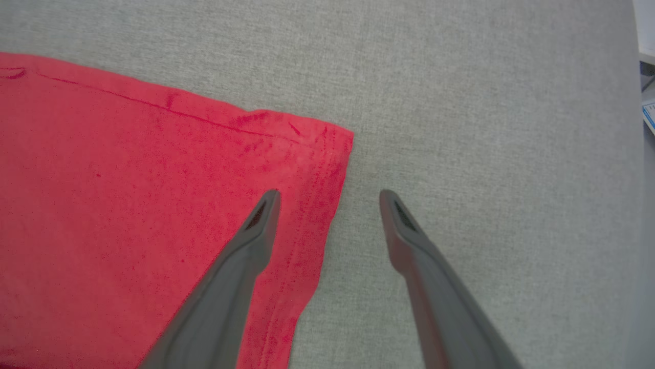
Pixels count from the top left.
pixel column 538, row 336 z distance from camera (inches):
6.4
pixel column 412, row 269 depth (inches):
3.0
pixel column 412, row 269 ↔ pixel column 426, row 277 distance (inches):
0.2
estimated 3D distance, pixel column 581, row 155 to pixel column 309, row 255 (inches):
8.1
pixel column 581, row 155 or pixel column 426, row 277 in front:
pixel column 426, row 277
